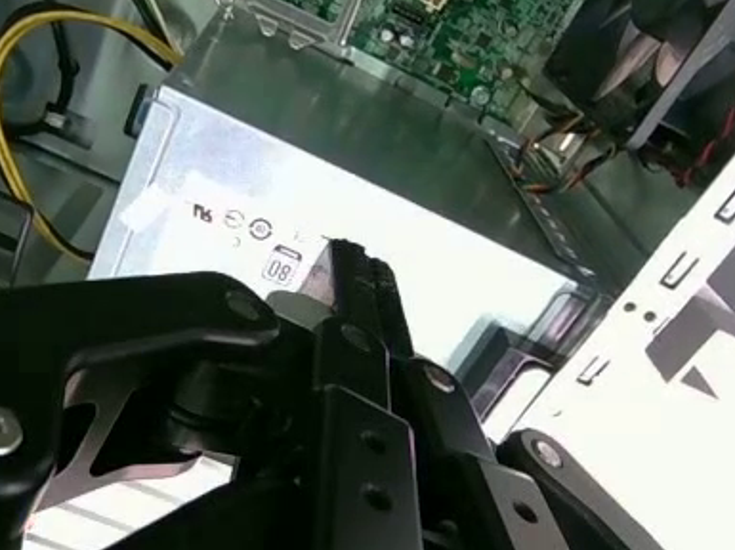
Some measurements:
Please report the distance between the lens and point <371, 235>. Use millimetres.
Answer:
Roughly 222 mm from the viewpoint.
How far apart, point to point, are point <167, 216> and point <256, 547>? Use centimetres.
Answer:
15.2 cm
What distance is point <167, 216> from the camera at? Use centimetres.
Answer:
21.5 cm.
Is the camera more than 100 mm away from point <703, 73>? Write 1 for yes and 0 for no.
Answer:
1
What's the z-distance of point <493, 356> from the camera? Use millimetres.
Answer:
The depth is 235 mm.
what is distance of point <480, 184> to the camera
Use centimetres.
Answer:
It's about 27.5 cm away.
